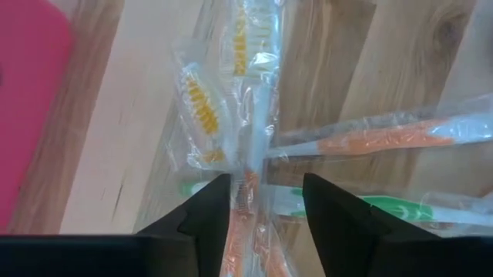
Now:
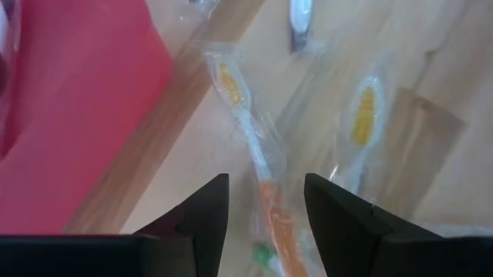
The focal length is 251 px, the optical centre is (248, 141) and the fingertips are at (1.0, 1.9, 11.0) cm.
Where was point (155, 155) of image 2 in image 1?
[79, 124]
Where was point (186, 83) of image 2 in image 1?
[89, 45]
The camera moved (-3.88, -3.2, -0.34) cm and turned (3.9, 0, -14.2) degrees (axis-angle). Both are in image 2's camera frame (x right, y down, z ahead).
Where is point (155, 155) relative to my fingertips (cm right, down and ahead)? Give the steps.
Match in image 1: (79, 124)
Lens distortion: small
Corrected for the turn = (79, 124) rotated by (-3.9, 0, 14.2) degrees = (87, 100)
Shift in x = 87 - 155 = -68 px
Pixels from centre = 87 - 248 = -161 px
Depth = (focal length · move right - pixels from centre · move ahead) / shift = (251 · (-3.88) - (-161) · (-0.34)) / (-68) = (-973.88 - 54.74) / (-68) = -1028.62 / (-68) = 15.1 cm
Right of the camera = (x - centre x) · depth / focal length = (155 - 248) · 15.1 / 251 = -5.6 cm
Down from the camera = (y - centre y) · depth / focal length = (155 - 141) · 15.1 / 251 = 0.8 cm
From the fingertips = (right, down, depth) - fingertips = (-5.6, 0.8, 15.1) - (1.0, 1.9, 11.0) = (-6.6, -1.1, 4.1) cm
Is that point where the fingertips would close? no
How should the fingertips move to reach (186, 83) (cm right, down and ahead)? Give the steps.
Match in image 1: (89, 45)
Lens distortion: small
Corrected for the turn = (89, 45) rotated by (-3.9, 0, 14.2) degrees = (119, 29)
Shift in x = 119 - 186 = -67 px
Pixels from centre = 119 - 248 = -129 px
Depth = (focal length · move right - pixels from centre · move ahead) / shift = (251 · (-3.88) - (-129) · (-0.34)) / (-67) = (-973.88 - 43.86) / (-67) = -1017.74 / (-67) = 15.2 cm
Right of the camera = (x - centre x) · depth / focal length = (186 - 248) · 15.2 / 251 = -3.8 cm
Down from the camera = (y - centre y) · depth / focal length = (83 - 141) · 15.2 / 251 = -3.5 cm
From the fingertips = (right, down, depth) - fingertips = (-3.8, -3.5, 15.2) - (1.0, 1.9, 11.0) = (-4.8, -5.4, 4.2) cm
Is that point where the fingertips would close? no
